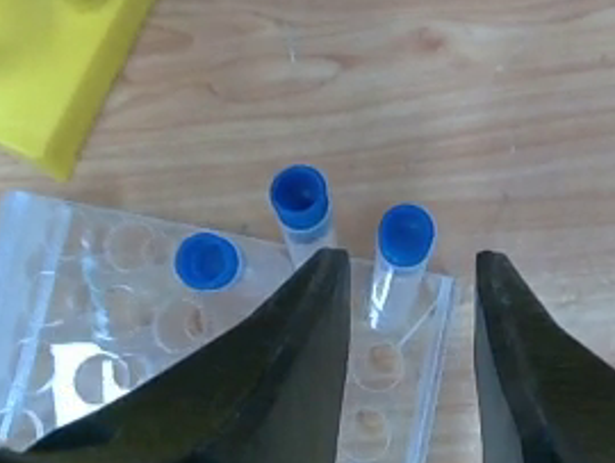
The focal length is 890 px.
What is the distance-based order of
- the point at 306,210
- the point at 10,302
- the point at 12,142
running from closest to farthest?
the point at 306,210 < the point at 10,302 < the point at 12,142

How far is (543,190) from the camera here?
28.1 cm

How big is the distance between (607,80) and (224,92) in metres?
0.13

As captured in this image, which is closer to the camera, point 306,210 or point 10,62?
point 306,210

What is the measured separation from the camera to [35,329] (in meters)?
0.29

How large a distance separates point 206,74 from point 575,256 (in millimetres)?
135

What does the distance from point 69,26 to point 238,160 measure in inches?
2.68

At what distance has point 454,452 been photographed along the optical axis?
0.912ft

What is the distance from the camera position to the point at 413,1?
293mm

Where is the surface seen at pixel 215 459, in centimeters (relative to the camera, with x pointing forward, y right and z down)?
(7.1, -0.7, 1.7)

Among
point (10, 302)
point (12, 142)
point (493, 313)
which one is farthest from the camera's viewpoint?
point (12, 142)

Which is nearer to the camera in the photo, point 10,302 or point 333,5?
point 10,302

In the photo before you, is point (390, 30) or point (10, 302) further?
point (390, 30)

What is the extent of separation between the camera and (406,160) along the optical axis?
288mm

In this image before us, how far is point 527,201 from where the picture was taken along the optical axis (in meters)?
0.28

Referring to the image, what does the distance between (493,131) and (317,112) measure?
2.29 inches

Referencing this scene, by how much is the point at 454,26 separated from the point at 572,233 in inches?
3.13

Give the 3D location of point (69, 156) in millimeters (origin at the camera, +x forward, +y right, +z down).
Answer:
(300, -75, -25)

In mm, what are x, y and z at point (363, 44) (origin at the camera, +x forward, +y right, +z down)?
(294, 19, -62)

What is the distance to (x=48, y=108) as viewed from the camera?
291 millimetres

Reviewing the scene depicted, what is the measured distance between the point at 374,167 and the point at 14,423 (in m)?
0.14

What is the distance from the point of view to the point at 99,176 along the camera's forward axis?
0.30 metres

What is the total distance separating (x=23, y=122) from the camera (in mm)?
292
